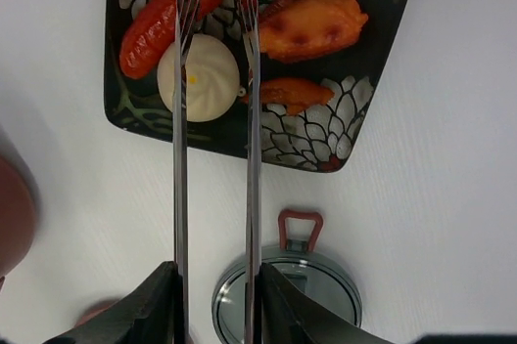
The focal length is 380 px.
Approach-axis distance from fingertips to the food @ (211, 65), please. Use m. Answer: 0.161 meters
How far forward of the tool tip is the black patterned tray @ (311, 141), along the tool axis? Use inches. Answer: 6.0 inches
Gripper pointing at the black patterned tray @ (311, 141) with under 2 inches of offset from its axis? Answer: No
